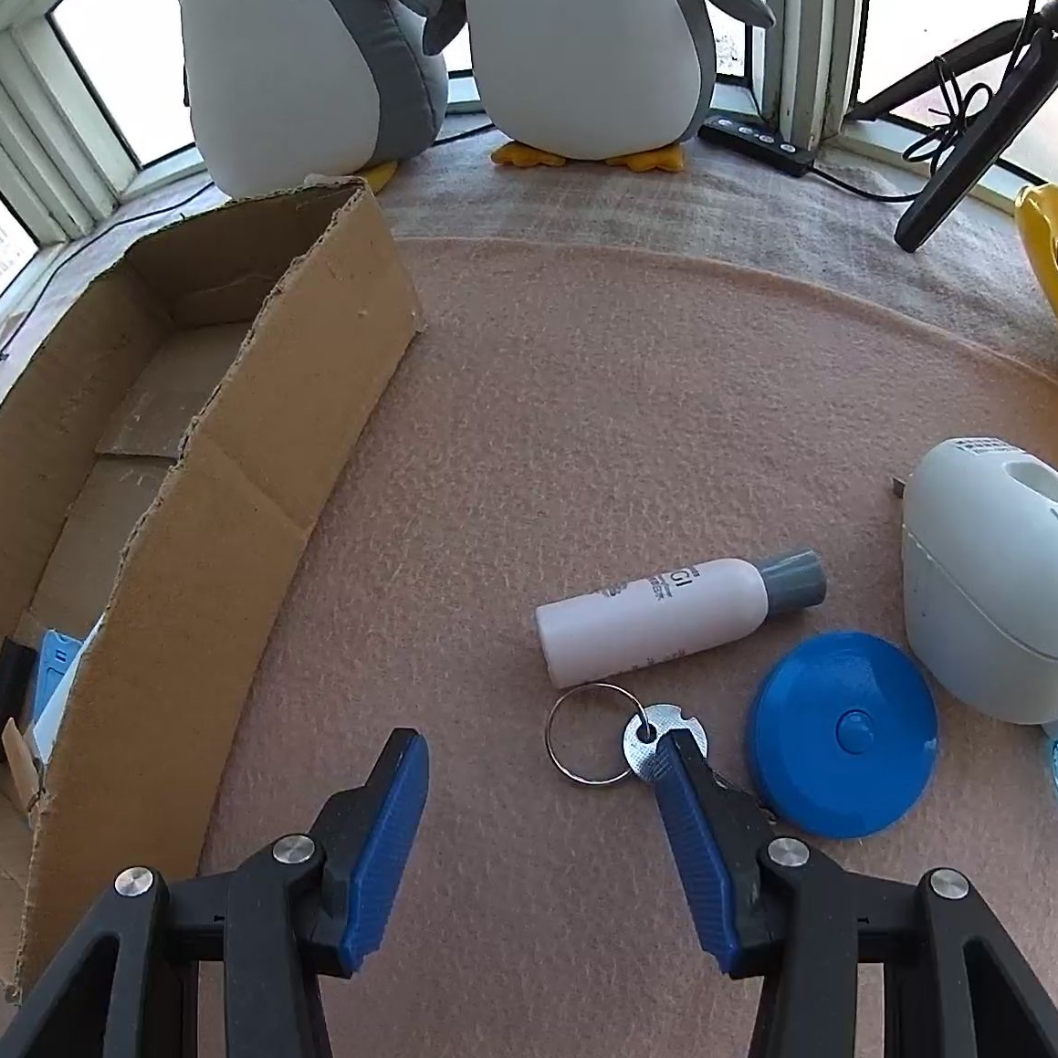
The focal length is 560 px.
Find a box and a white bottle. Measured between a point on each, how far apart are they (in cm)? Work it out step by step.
Box: pixel (159, 463), depth: about 18.7 cm
White bottle: pixel (655, 619), depth: about 12.4 cm
Offset across the image: about 19.0 cm
Depth offset = 18.7 - 12.4 = 6.3 cm
Total distance = sqrt(offset across the image^2 + depth offset^2) = sqrt(19.0^2 + 6.3^2) = 20.0 cm
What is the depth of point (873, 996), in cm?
9.7
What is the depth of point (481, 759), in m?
0.136
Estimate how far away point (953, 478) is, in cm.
10.1
